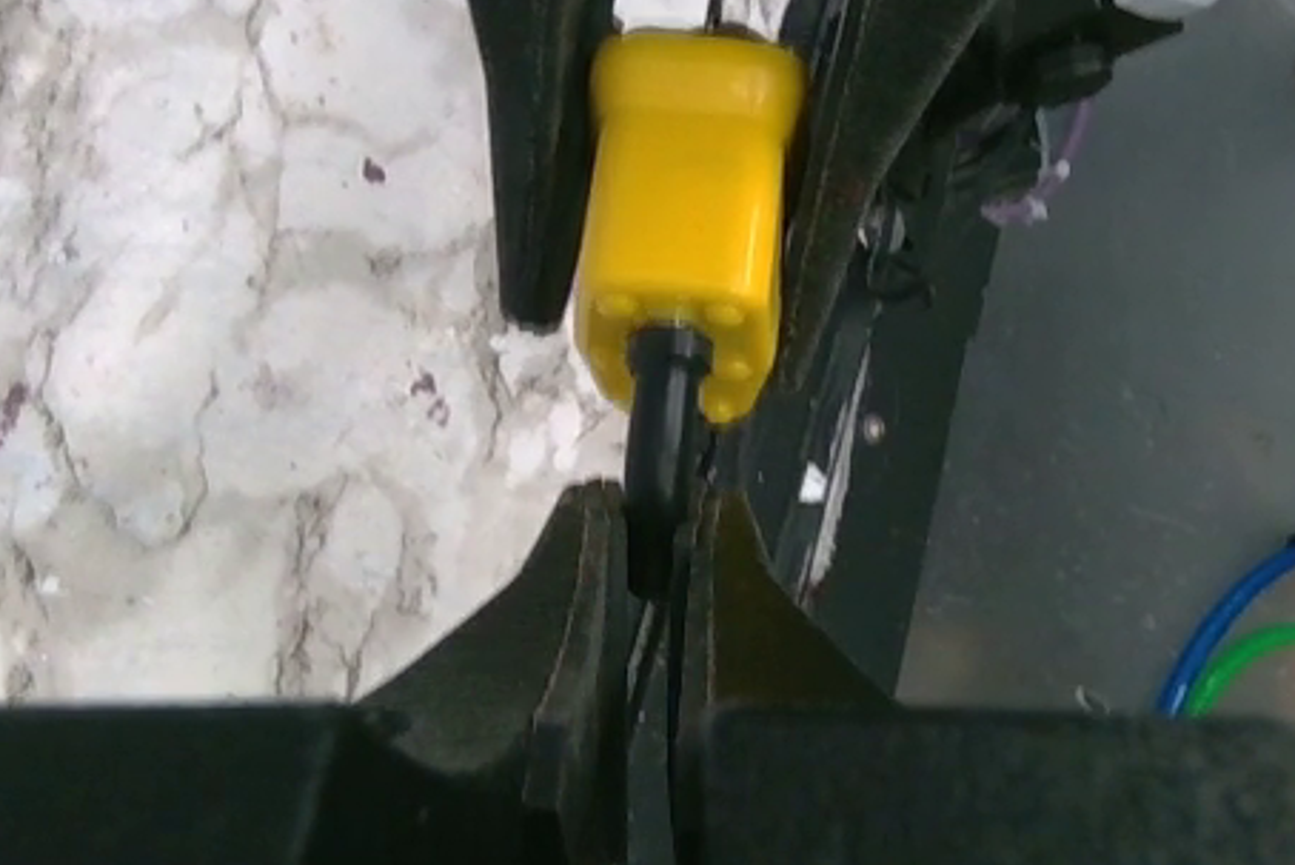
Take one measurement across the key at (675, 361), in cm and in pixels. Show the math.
True size ≈ 6.7 cm
Edge pixels: (655, 599), (703, 33)
Apparent size = √((703 - 655)² + (599 - 33)²) = 568 px
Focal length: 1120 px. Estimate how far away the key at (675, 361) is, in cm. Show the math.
Depth = focal length × true size / apparent size = 1120 × 6.7 / 568 = 13.2 cm
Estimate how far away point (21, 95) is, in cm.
34.4
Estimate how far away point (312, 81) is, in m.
0.40
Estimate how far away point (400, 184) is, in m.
0.41
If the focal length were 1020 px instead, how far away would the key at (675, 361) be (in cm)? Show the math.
Depth = focal length × true size / apparent size = 1020 × 6.7 / 568 = 12.0 cm
